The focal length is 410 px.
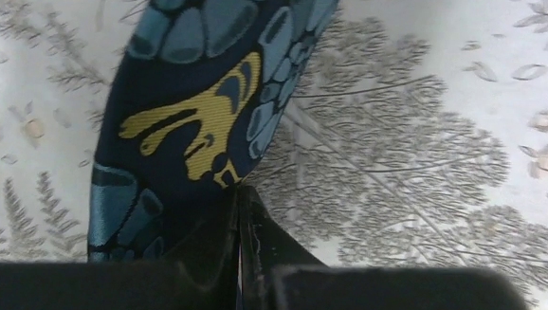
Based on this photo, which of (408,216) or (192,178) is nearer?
(192,178)

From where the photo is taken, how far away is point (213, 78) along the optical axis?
0.310 ft

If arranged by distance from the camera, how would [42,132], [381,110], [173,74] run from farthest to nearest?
[42,132] → [381,110] → [173,74]

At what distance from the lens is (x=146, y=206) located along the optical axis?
98 millimetres

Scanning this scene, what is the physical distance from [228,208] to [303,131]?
1.62 inches

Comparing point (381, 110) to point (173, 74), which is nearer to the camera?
point (173, 74)

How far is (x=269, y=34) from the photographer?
102 mm

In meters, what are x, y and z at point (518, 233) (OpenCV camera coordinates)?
(0.080, 0.026, 0.140)

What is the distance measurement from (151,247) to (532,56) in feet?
0.392

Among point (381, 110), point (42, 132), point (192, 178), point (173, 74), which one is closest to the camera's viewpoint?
point (173, 74)

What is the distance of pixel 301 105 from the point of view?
0.450 feet

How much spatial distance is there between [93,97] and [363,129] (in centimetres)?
9.9

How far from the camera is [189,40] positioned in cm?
8.3

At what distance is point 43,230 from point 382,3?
0.536ft

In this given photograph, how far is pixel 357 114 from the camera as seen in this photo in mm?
136

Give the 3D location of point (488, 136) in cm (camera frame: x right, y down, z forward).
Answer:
(6.6, -0.6, 13.1)

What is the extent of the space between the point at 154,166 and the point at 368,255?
0.091m

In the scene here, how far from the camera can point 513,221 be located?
0.456 feet

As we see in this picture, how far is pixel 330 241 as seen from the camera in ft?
0.500

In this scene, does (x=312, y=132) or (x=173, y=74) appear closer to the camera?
(x=173, y=74)

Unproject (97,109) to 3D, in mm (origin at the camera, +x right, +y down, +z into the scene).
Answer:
(-67, -17, 150)

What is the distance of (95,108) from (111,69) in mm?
17

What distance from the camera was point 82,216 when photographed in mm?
168
